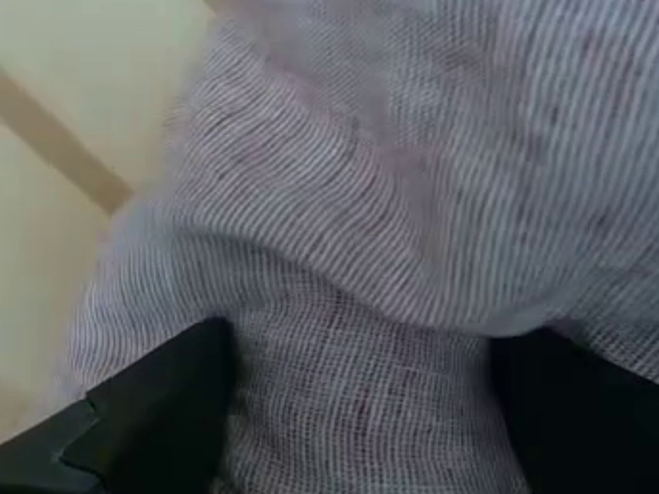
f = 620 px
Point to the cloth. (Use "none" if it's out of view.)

(358, 306)

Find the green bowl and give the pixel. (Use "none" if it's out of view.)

none

